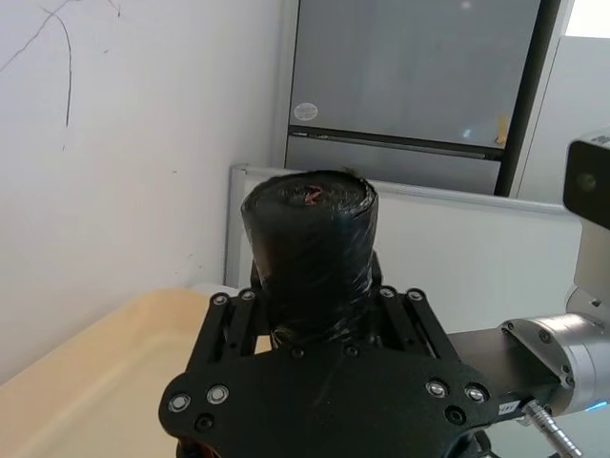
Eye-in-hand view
The distance from the camera to point (441, 120) is 109 centimeters.
Seen from the camera, of point (52, 246) and point (402, 141) the further one is point (402, 141).
Of the pair point (181, 392) and point (399, 78), the one farther out is point (399, 78).
The image puts point (462, 159) at a depth of 111 centimeters.
Relative to the camera, point (453, 158) sits at a depth of 112 centimeters.
